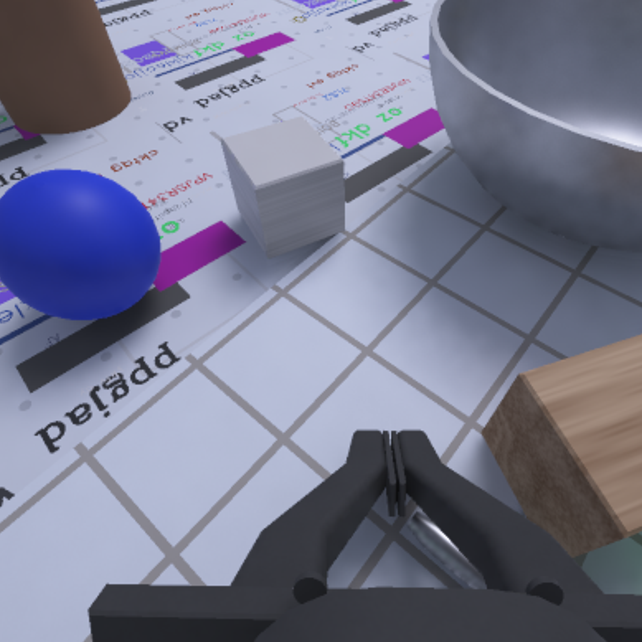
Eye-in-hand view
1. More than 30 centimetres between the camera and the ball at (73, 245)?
no
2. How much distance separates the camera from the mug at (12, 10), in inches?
about 9.0 inches
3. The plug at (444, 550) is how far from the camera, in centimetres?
about 12.1 centimetres
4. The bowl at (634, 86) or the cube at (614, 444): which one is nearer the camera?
the cube
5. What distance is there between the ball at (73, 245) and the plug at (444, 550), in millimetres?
about 150 millimetres
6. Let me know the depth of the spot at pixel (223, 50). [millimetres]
about 342 millimetres
